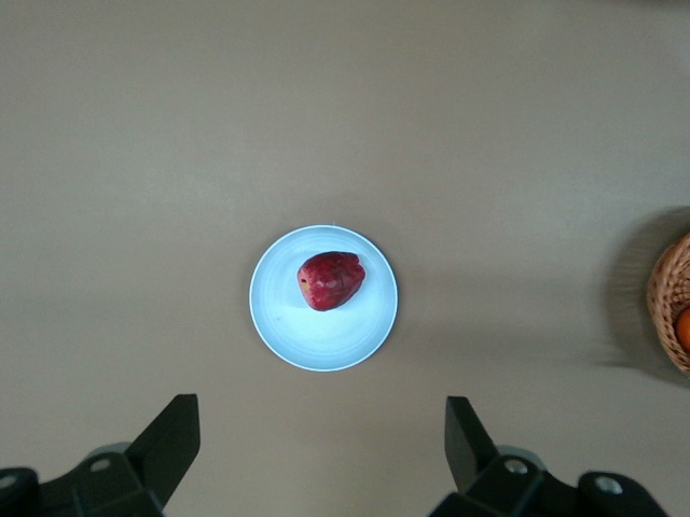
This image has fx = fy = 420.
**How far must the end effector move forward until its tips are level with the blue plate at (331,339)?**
41.1 centimetres

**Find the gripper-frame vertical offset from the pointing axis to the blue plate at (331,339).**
8.1 centimetres down

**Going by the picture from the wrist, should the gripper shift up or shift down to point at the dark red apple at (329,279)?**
up

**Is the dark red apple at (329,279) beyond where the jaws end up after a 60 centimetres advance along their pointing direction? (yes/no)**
no

